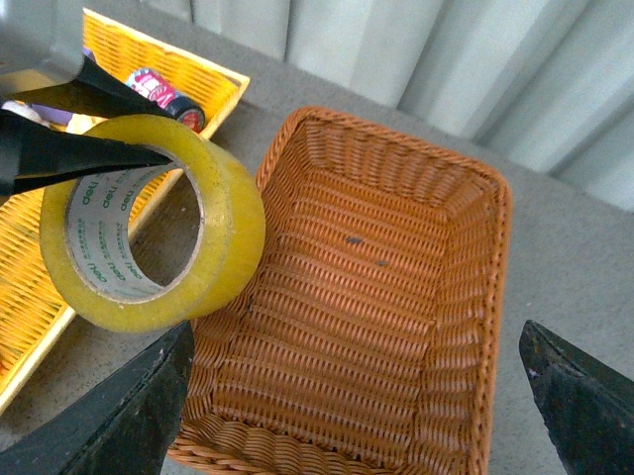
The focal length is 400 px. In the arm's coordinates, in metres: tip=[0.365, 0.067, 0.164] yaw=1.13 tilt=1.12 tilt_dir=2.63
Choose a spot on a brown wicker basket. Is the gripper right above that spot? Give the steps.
Brown wicker basket: at (349, 363)
Where the gripper would land: (278, 443)
Offset right in the picture ≈ 0.059 m
Offset up in the picture ≈ 0.067 m
Picture right, in the arm's axes = (cos(yaw), sin(yaw)) = (cos(1.13), sin(1.13)) = (0.427, 0.904)
Picture up, in the arm's axes = (-sin(yaw), cos(yaw)) = (-0.904, 0.427)
Move = offset right * picture right + offset up * picture up = 0.059 * (0.427, 0.904) + 0.067 * (-0.904, 0.427) = (-0.035, 0.082) m
New position = tip + move = (0.365, 0.067) + (-0.035, 0.082) = (0.330, 0.149) m
Distance to move = sqrt((-0.035)^2 + 0.082^2) = 0.089 m
Lined up (within 0.02 m)? 0.089 >= 0.02, so no
